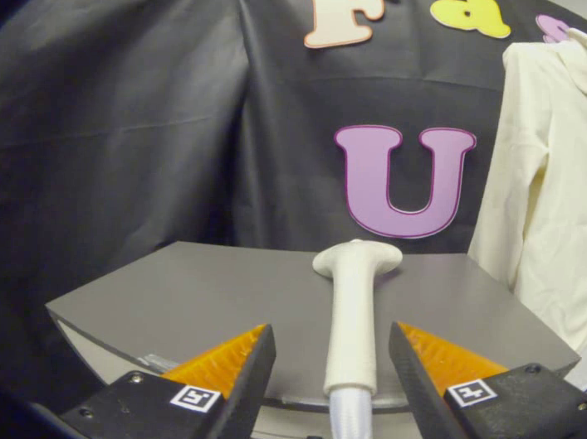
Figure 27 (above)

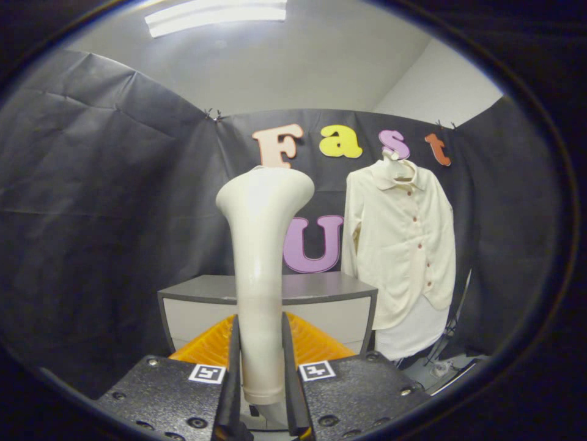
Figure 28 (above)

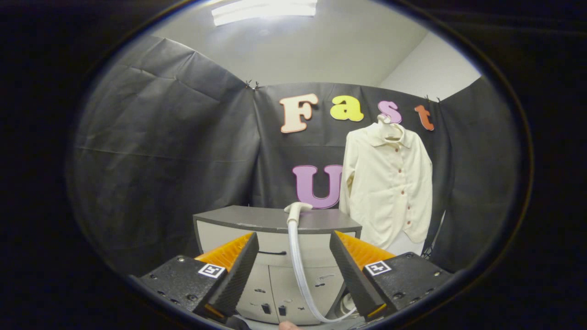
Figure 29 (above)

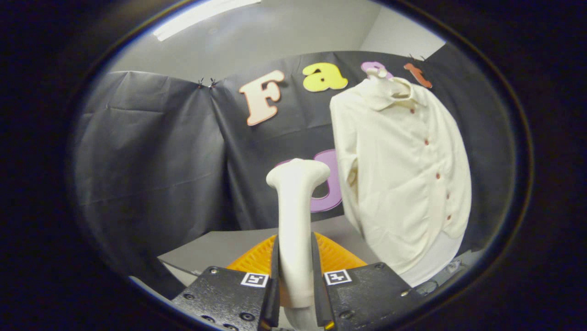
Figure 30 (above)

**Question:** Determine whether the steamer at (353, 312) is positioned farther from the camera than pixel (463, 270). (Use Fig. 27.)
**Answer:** Nope

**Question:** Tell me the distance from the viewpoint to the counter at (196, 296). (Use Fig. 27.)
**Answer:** Approx. 0.284 m

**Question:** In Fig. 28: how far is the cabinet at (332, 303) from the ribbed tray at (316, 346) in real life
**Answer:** Approx. 0.322 m

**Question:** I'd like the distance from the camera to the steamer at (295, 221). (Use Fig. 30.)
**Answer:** Approx. 0.136 m

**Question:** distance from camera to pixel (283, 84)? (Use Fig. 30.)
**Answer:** Approx. 0.675 m

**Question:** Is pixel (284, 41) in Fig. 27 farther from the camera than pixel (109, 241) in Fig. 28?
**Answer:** Yep

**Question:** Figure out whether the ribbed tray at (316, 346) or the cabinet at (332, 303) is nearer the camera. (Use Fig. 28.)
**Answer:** The ribbed tray

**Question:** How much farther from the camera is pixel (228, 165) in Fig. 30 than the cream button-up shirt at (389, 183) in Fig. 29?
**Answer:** 0.141 m

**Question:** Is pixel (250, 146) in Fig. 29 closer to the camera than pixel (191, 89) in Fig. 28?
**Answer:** Yep

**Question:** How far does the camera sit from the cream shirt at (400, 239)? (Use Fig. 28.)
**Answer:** Approx. 0.564 m

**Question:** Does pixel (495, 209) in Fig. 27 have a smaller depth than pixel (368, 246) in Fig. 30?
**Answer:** Nope

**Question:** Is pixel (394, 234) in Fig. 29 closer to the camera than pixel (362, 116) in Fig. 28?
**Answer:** Yep

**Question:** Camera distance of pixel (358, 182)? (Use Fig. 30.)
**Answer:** Approx. 0.299 m

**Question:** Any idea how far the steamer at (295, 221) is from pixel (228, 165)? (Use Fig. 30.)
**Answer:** Approx. 0.600 m

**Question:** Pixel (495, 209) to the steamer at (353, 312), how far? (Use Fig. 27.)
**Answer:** Approx. 0.233 m

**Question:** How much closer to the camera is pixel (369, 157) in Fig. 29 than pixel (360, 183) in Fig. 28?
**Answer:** 0.094 m

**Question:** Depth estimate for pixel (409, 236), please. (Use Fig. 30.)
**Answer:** Approx. 0.246 m

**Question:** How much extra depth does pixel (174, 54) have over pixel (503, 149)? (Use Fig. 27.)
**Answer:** Approx. 0.171 m

